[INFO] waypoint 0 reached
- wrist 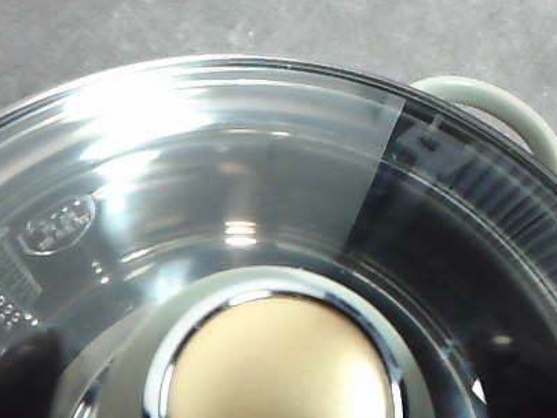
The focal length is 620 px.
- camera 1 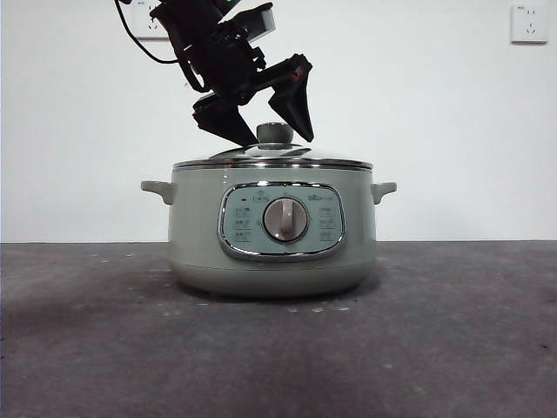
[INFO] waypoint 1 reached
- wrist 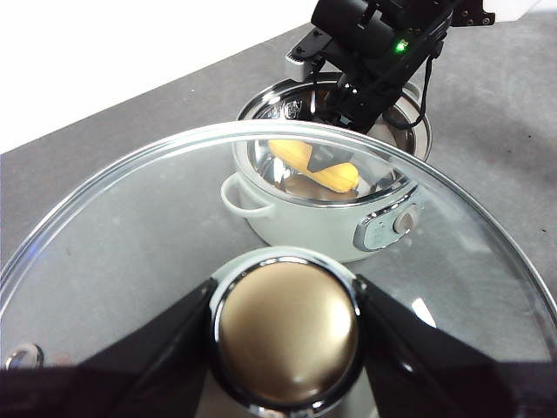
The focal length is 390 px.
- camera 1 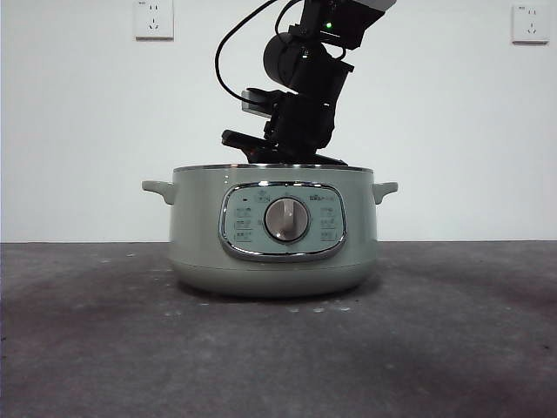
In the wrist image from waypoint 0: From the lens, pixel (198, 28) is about 39cm away.
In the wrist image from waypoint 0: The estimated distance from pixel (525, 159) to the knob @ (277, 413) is 13cm.
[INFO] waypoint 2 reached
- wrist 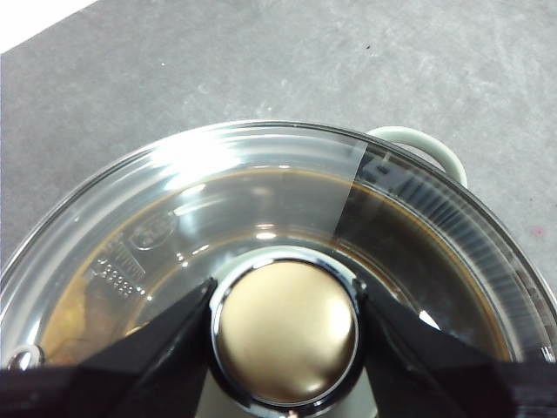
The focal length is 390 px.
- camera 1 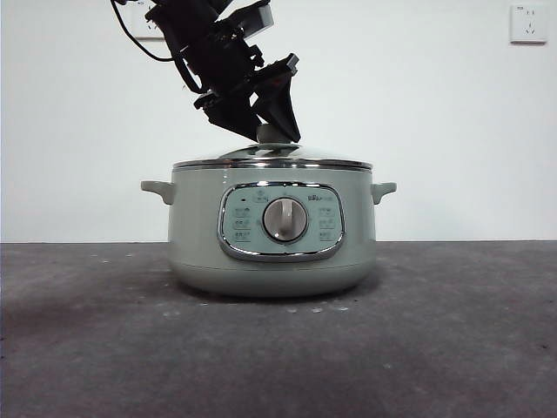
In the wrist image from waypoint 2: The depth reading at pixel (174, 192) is 21cm.
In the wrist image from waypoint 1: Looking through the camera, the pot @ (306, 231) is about 44cm away.
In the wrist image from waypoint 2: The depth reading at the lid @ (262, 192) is 22cm.
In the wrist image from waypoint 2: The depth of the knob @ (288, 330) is 10cm.
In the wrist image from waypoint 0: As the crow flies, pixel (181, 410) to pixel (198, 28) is 32cm.
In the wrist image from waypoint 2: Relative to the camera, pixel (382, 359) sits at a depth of 10cm.
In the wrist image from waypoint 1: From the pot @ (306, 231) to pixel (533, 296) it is 29cm.
